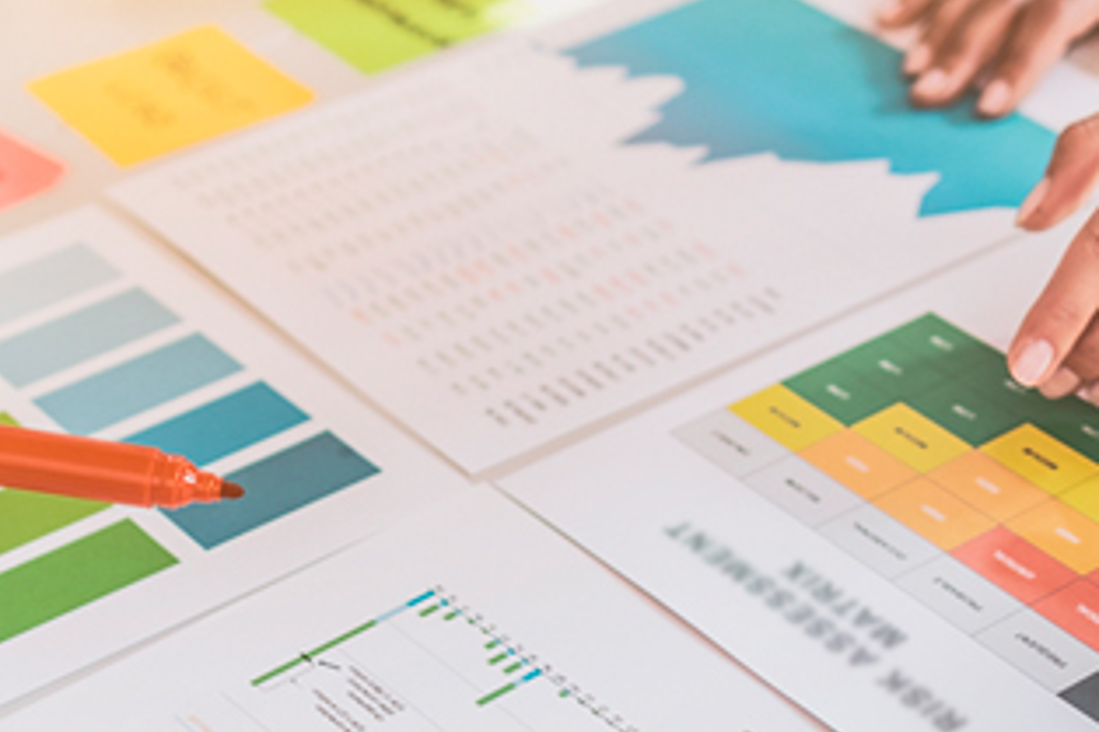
How long is the sticky note at pixel x=169, y=96 in reality? Tell me briefly.
It's 80 millimetres long.
